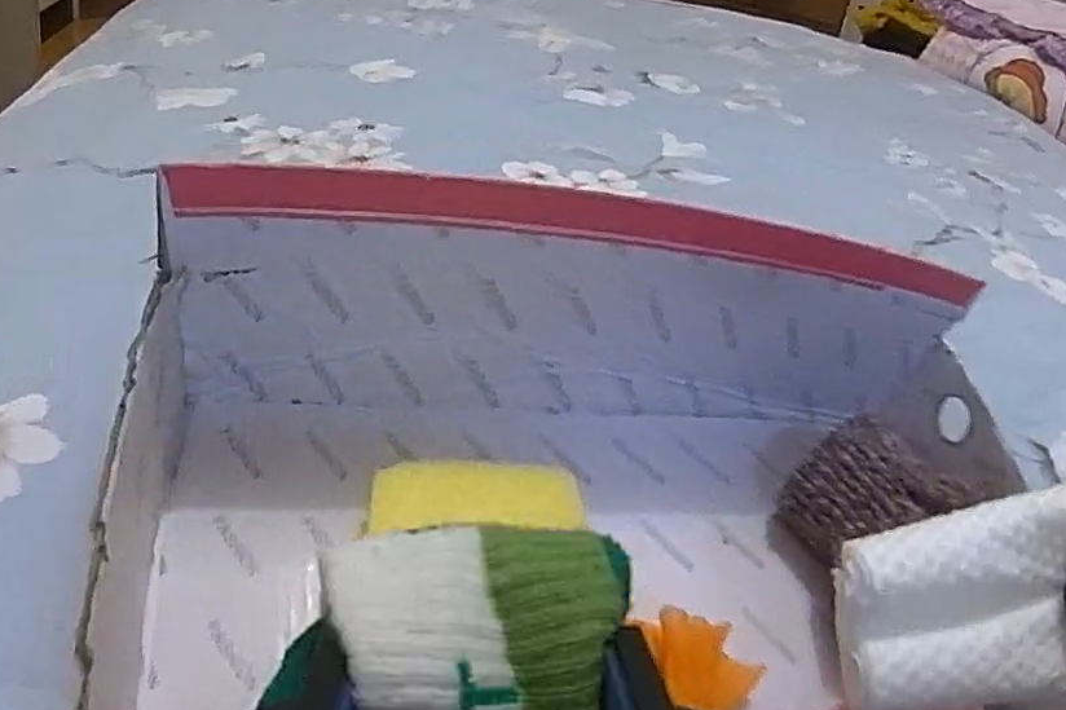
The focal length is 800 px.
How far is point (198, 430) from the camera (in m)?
0.249
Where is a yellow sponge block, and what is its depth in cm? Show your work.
Location: (413, 493)
Endpoints: (371, 498), (579, 494)
Apparent span = sqrt((579 - 371)^2 + (498 - 494)^2) = 208 px
Real span: about 5.8 cm
Distance from the camera = focal length * real span / apparent span = 800 * 5.8 / 208 = 22.3 cm
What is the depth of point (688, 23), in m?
1.072
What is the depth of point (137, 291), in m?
0.304
